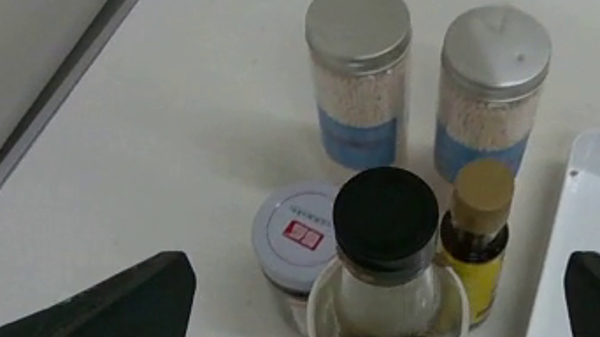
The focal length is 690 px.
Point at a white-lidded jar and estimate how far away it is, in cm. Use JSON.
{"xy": [493, 50], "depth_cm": 36.2}
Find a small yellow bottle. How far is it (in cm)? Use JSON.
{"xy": [474, 225], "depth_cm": 32.4}
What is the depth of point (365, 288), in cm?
21.5
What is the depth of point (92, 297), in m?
0.115
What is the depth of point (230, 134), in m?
0.514
